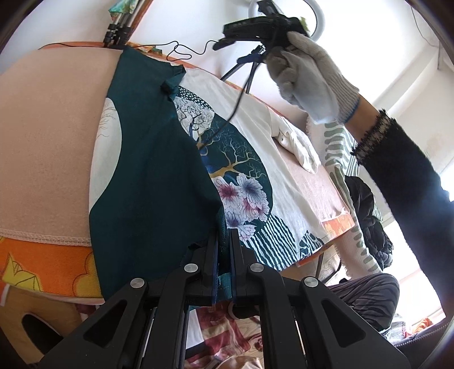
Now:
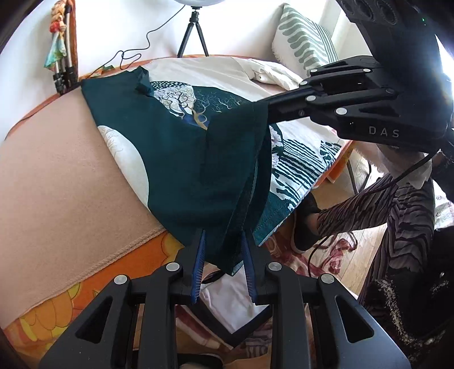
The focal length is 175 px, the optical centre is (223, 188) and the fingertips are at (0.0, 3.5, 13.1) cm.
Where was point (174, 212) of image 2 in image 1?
[103, 237]
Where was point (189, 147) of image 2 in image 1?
[165, 177]
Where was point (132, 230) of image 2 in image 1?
[67, 225]
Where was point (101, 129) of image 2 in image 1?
[107, 102]
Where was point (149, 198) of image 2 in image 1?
[94, 206]
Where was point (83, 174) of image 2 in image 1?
[62, 134]
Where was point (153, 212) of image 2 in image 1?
[90, 221]
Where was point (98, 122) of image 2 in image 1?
[109, 93]
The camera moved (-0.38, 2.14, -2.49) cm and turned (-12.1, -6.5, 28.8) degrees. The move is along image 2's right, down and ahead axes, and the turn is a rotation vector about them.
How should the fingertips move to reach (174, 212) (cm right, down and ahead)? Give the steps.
In image 1: (103, 237)
Lens distortion: too large to triangulate
Estimated depth ≈ 14.3 cm
Right of the camera ≈ -4.2 cm
Down from the camera ≈ 2.1 cm
Offset = (right, down, depth) - fingertips = (-4.2, 2.1, 14.3) - (0.0, 3.5, 13.1) = (-4.2, -1.4, 1.2) cm
Would the fingertips close on that exact spot? no
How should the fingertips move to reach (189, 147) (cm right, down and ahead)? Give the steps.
In image 1: (165, 177)
Lens distortion: too large to triangulate
Estimated depth ≈ 19.6 cm
Right of the camera = (x - centre x) · depth / focal length = (189 - 223) · 19.6 / 175 = -3.8 cm
Down from the camera = (y - centre y) · depth / focal length = (147 - 188) · 19.6 / 175 = -4.6 cm
Offset = (right, down, depth) - fingertips = (-3.8, -4.6, 19.6) - (0.0, 3.5, 13.1) = (-3.8, -8.1, 6.5) cm
Would the fingertips close on that exact spot? no
